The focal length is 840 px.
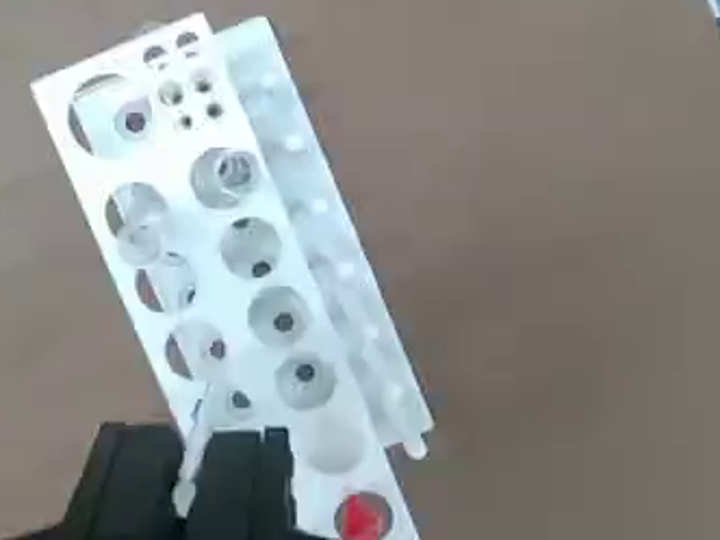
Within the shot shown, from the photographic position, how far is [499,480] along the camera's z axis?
45.2 centimetres

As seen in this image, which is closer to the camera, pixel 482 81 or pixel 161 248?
pixel 161 248

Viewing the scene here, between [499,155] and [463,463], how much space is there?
0.518ft

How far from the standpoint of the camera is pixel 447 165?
42.0cm

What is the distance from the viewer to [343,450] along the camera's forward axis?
0.332 m

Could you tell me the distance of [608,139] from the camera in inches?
16.98

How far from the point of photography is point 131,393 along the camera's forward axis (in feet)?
1.351

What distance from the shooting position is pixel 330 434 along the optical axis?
330 millimetres

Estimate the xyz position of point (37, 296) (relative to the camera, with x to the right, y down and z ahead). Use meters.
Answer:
(-0.157, 0.013, 0.396)

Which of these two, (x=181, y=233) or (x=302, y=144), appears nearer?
(x=181, y=233)

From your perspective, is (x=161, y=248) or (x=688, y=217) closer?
(x=161, y=248)

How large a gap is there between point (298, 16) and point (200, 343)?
17.2 cm

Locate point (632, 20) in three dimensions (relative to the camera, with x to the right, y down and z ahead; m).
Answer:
(0.132, -0.123, 0.423)

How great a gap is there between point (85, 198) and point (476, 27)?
0.214m

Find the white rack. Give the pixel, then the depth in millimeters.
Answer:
[228, 267], 312 millimeters

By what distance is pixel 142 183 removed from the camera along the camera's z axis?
30.1cm

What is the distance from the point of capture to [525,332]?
441 millimetres

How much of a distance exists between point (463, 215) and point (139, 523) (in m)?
0.328
